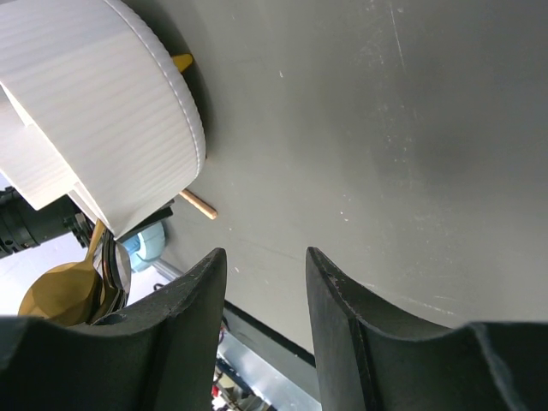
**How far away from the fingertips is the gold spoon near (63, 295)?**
11.7 cm.

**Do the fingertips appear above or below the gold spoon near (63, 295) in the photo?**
Above.

